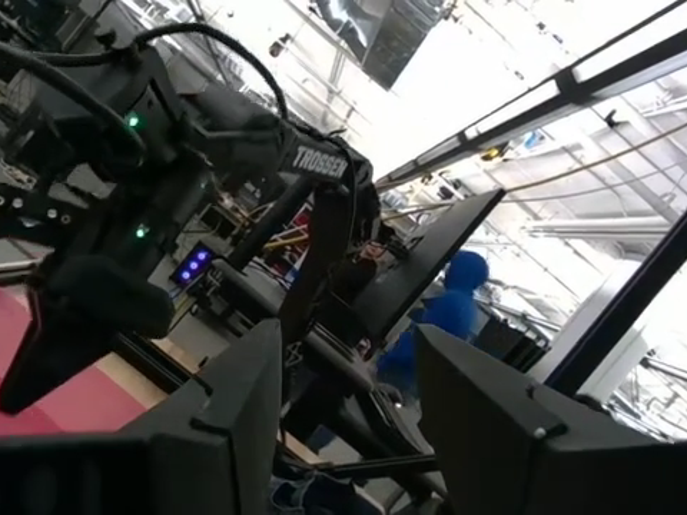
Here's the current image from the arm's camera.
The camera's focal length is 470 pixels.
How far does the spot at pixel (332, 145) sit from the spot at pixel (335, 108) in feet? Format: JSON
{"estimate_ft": 14.1}
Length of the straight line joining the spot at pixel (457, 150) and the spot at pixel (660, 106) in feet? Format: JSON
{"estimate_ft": 3.9}
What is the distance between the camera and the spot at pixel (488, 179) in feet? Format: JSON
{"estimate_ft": 14.7}
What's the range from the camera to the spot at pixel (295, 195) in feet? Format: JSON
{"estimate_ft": 3.5}
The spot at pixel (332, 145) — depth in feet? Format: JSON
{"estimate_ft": 1.5}
